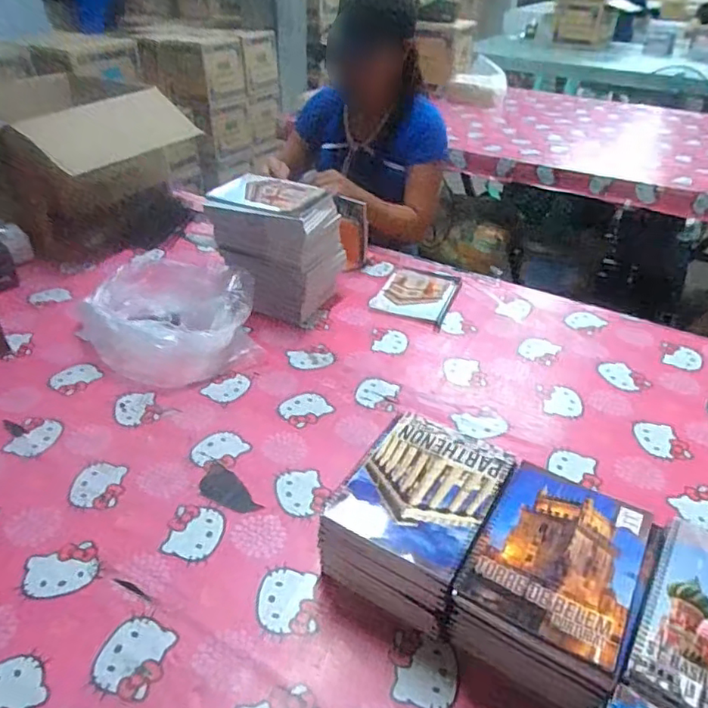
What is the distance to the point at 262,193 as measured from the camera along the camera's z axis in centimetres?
112.5

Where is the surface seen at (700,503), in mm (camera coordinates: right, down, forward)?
(478, 206, 802)

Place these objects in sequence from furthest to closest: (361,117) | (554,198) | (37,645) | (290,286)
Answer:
(554,198) > (361,117) > (290,286) > (37,645)

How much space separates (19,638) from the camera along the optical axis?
624mm

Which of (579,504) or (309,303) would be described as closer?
(579,504)

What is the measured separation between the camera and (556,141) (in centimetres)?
248.2

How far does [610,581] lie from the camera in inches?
22.16

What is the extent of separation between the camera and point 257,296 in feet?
3.760

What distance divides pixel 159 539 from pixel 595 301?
2364mm

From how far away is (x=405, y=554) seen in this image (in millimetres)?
593

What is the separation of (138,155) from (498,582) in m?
1.347

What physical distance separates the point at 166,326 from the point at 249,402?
19.6 cm

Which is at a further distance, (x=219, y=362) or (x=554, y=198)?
(x=554, y=198)

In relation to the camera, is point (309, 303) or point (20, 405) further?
point (309, 303)

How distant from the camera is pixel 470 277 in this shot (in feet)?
4.437

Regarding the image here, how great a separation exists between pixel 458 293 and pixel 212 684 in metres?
0.900

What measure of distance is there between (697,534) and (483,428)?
0.349m

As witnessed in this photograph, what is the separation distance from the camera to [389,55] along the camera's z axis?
139.6 centimetres

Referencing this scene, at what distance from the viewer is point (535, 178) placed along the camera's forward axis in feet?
6.859

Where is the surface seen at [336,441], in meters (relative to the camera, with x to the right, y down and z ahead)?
(-0.026, 0.134, 0.890)

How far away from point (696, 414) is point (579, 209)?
177.9cm

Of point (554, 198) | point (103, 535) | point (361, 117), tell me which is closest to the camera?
point (103, 535)

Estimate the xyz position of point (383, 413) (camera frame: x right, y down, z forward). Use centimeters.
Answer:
(4.8, 9.6, 94.0)
